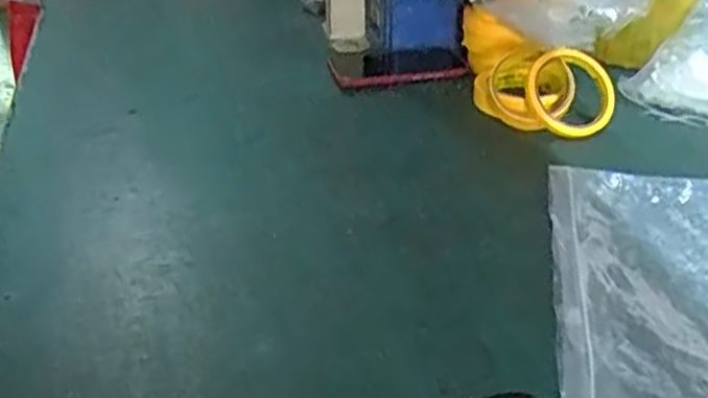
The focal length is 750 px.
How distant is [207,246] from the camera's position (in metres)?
0.618

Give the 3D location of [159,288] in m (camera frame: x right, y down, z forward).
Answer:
(-0.150, 0.069, 0.569)

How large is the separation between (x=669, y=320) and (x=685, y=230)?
0.429 feet

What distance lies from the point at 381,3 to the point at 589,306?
61.6 cm

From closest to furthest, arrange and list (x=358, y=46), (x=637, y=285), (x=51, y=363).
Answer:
(x=51, y=363) < (x=637, y=285) < (x=358, y=46)

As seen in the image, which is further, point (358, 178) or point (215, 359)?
point (358, 178)

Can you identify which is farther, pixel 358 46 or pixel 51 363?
pixel 358 46

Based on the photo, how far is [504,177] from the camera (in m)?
0.750

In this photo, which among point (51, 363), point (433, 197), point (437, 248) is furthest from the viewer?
point (433, 197)

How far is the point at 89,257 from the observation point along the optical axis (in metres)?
0.610

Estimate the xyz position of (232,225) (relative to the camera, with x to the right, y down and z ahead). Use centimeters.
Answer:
(-10.5, 2.3, 64.3)

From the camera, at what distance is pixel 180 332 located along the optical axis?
0.531 metres

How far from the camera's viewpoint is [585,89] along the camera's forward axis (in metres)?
0.864

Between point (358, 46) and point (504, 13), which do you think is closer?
point (504, 13)

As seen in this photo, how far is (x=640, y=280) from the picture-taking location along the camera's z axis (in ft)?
1.886

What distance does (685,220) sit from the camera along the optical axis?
650 millimetres

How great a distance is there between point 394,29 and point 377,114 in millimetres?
186

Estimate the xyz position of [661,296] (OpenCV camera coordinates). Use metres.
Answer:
(0.225, 0.071, 0.561)

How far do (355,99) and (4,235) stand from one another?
1.379ft

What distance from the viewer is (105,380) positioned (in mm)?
494

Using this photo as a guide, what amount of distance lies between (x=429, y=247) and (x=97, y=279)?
0.270m

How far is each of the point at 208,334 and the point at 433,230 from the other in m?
0.223

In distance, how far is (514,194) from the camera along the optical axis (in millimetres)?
718
